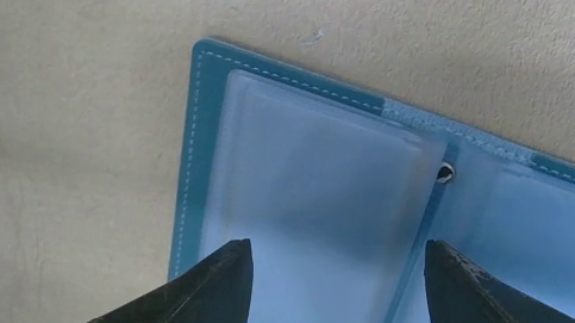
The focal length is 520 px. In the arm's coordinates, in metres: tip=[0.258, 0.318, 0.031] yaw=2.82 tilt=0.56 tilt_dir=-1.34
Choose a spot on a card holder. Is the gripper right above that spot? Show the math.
Card holder: pixel (327, 172)
Where the gripper would land: (349, 239)
Error right in the image ≈ -0.006 m
Error up in the image ≈ 0.021 m
Image right, in the arm's axes = (cos(yaw), sin(yaw)) = (cos(2.82), sin(2.82)) = (-0.949, 0.316)
Image up, in the arm's axes = (-sin(yaw), cos(yaw)) = (-0.316, -0.949)
Move = error right · image right + error up · image up = -0.006 · (-0.949, 0.316) + 0.021 · (-0.316, -0.949) = (-0.001, -0.022) m
New position = tip + move = (0.258, 0.318) + (-0.001, -0.022) = (0.257, 0.296) m
Distance to move = √((-0.001)² + (-0.022)²) = 0.022 m
Lined up (within 0.02 m)? 0.022 ≥ 0.02, so no
